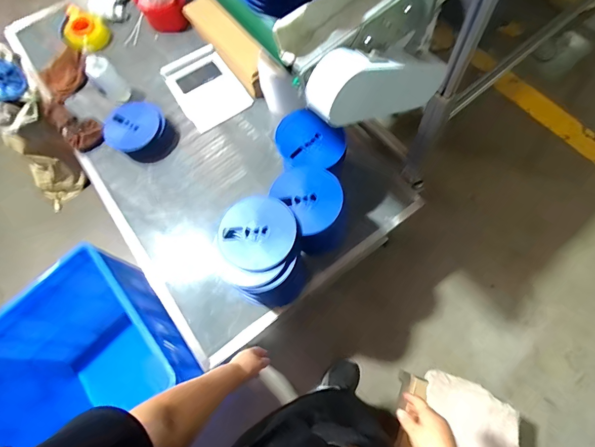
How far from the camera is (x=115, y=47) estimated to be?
133.3cm

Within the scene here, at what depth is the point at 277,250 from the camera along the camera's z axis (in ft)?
2.446

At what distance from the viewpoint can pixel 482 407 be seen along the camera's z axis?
916mm

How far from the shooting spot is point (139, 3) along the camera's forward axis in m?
1.232

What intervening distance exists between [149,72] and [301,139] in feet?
2.531

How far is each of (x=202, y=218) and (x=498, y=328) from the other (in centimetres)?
117.9

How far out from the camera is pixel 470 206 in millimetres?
1405

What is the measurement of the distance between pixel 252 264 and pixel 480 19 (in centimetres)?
74.7

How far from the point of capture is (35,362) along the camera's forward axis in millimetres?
1300

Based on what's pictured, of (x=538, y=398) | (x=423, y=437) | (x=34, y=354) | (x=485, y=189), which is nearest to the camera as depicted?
(x=423, y=437)

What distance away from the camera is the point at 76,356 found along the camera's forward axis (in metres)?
1.386

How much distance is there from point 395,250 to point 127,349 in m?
1.171

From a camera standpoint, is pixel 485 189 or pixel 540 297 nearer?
pixel 540 297

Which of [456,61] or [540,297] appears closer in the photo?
[456,61]

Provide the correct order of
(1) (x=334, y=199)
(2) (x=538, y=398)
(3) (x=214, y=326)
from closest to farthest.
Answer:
(1) (x=334, y=199), (3) (x=214, y=326), (2) (x=538, y=398)

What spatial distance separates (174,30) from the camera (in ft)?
4.225

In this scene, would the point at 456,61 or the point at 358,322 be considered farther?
the point at 358,322

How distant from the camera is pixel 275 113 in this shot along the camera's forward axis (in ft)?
3.726

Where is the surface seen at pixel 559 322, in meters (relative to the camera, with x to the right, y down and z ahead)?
(1.023, 0.384, 1.200)

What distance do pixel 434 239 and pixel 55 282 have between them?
1.357 m

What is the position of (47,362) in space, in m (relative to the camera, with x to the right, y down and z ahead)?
(-0.904, 0.507, 1.335)

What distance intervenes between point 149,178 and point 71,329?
2.165 ft

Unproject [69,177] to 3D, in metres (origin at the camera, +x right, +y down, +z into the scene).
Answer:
(-1.005, -0.207, 1.620)
